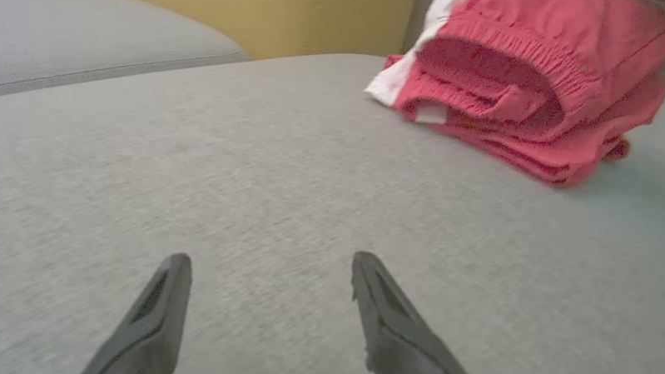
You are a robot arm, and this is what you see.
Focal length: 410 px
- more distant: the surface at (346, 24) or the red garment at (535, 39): the surface at (346, 24)
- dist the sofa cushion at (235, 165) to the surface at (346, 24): 56 centimeters
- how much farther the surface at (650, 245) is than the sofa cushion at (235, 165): 4 centimeters
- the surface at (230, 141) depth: 22 centimeters
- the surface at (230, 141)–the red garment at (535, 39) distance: 19 centimeters
